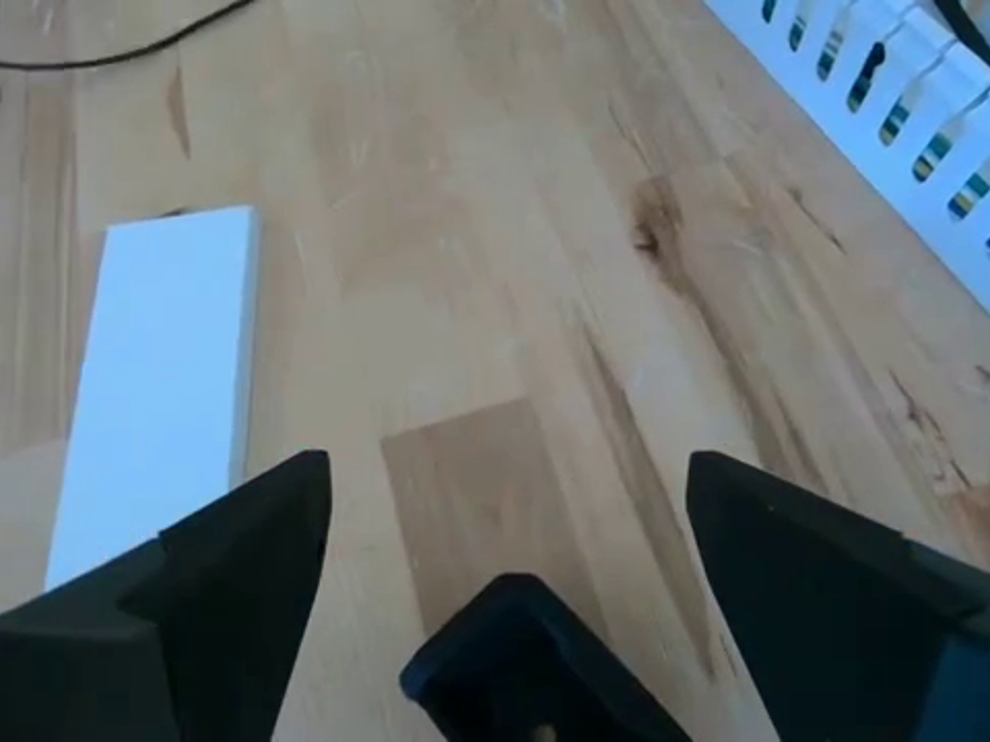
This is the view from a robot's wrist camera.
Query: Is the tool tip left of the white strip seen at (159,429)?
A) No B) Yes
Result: A
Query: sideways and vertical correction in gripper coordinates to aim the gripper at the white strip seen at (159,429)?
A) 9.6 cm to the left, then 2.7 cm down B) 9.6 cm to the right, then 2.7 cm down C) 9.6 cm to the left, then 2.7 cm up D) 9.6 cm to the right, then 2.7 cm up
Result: A
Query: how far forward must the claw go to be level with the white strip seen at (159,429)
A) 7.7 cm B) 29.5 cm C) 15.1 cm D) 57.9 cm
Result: A
